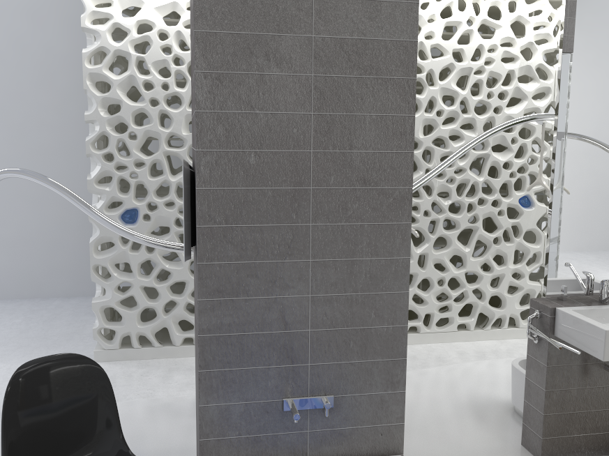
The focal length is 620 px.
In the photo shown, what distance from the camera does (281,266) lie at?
2260 mm

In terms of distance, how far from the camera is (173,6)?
488cm

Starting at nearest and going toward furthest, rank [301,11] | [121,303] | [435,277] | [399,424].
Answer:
[301,11], [399,424], [121,303], [435,277]

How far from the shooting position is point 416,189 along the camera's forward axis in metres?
4.38

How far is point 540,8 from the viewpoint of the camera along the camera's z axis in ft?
18.0

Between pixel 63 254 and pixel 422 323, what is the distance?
13.7ft

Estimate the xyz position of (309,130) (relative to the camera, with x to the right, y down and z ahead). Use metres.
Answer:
(0.02, -0.35, 2.21)

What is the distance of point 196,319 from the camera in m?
2.53

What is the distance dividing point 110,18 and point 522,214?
3929 mm

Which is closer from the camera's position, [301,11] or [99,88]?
[301,11]

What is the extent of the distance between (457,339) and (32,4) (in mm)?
5665

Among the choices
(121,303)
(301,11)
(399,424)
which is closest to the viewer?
(301,11)

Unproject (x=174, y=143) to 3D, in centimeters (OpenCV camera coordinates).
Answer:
(-152, -99, 721)

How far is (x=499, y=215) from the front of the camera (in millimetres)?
5774

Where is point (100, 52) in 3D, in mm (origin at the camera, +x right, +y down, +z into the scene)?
(-1647, -1414, 4993)

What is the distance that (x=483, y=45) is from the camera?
5.39 m

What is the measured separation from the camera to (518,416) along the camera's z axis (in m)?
3.85

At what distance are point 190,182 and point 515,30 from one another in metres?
4.83

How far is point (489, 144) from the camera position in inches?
218

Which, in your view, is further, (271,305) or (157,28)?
(157,28)

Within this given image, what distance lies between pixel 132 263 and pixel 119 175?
73cm

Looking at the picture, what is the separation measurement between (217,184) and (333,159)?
42 cm

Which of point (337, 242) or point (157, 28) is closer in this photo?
point (337, 242)
